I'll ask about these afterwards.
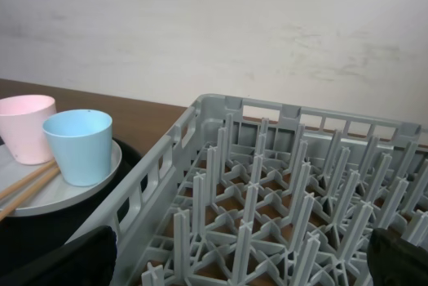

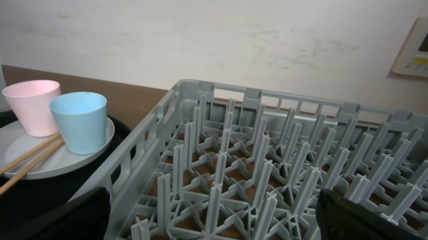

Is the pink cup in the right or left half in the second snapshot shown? Left
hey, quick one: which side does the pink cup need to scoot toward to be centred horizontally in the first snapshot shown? Right
